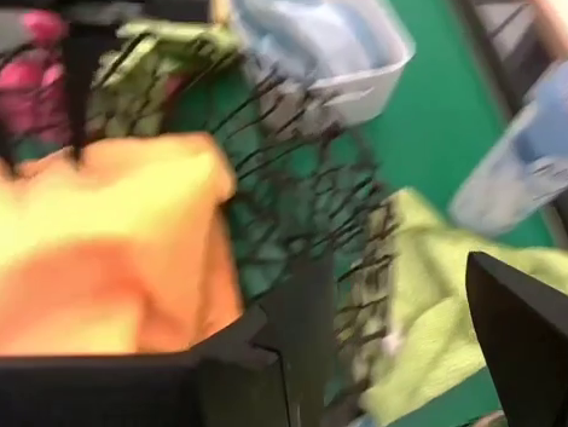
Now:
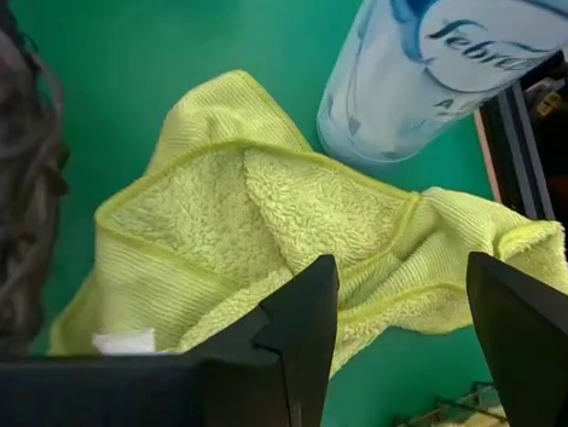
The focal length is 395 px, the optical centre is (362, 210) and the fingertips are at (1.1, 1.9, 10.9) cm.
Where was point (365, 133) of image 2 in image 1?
[491, 217]
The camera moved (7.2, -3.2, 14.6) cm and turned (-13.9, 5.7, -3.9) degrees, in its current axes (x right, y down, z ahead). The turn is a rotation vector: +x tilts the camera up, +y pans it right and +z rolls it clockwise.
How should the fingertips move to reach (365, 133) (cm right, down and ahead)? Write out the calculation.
In image 1: (491, 217)
Lens distortion: small
With the camera's turn undone = (491, 217) rotated by (13.9, -5.7, 3.9) degrees = (453, 128)
Disparity in x = 453 - 365 = 88 px
Pixels from centre = 453 - 362 = 91 px
Depth = (focal length * move right - pixels from centre * move ahead) / disparity = (395 * 7.2 - 91 * 14.6) / 88 = (2844 - 1328.6) / 88 = 1515.4 / 88 = 17.2 cm
Right of the camera = (x - centre x) * depth / focal length = (365 - 362) * 17.2 / 395 = 0.1 cm
Down from the camera = (y - centre y) * depth / focal length = (133 - 210) * 17.2 / 395 = -3.4 cm
From the fingertips = (right, down, depth) - fingertips = (0.1, -3.4, 17.2) - (1.1, 1.9, 10.9) = (-1.0, -5.3, 6.3) cm
Between the fingers? no
